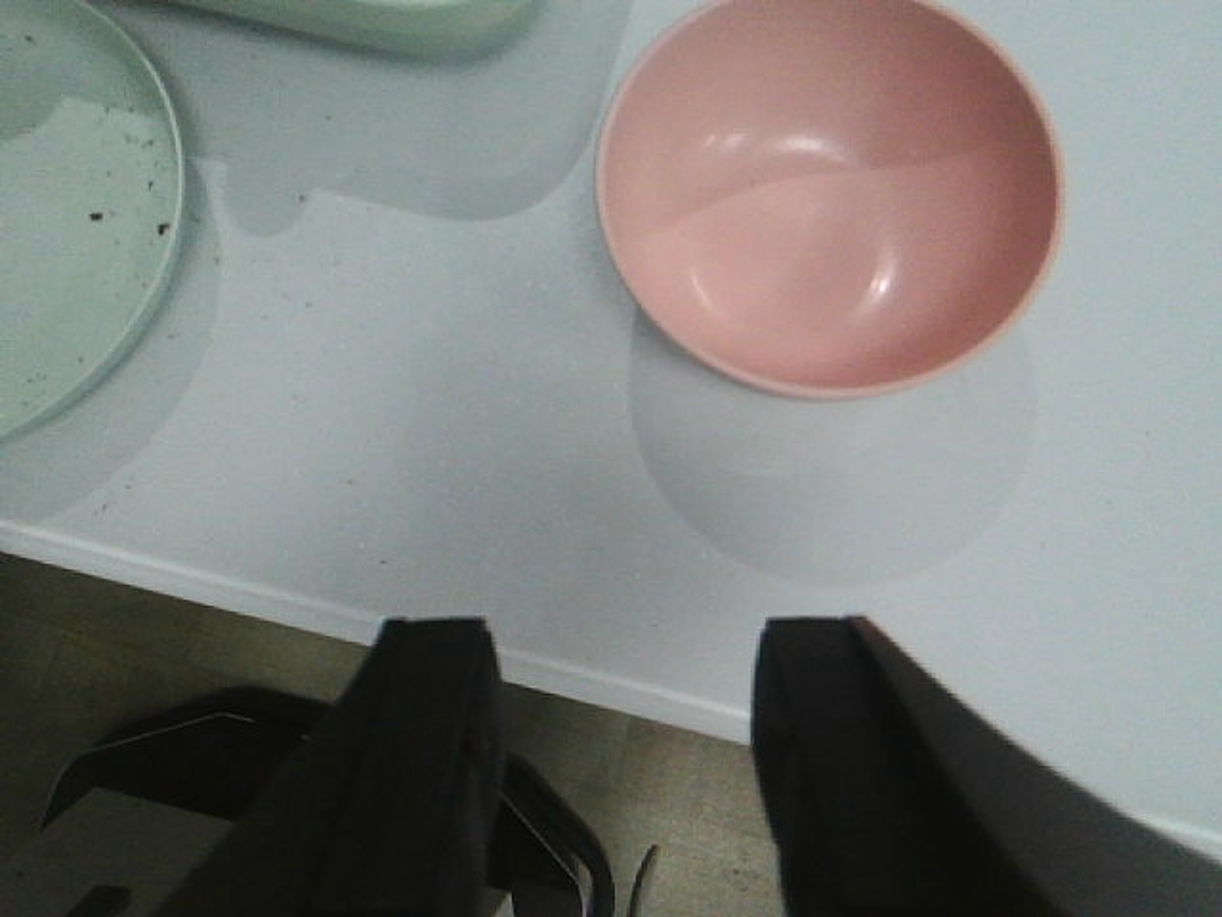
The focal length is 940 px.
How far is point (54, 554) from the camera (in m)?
0.309
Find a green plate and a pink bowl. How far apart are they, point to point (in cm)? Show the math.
Green plate: pixel (90, 148), depth ~ 33.6 cm
Pink bowl: pixel (829, 180), depth ~ 32.4 cm
Difference in the image plane ~ 26.0 cm
Depth difference = 33.6 - 32.4 = 1.2 cm
Total distance = sqrt(difference in the image plane**2 + depth difference**2) = sqrt(26.0**2 + 1.2**2) = 26.0 cm
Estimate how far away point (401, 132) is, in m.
0.344
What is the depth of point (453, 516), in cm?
31.1
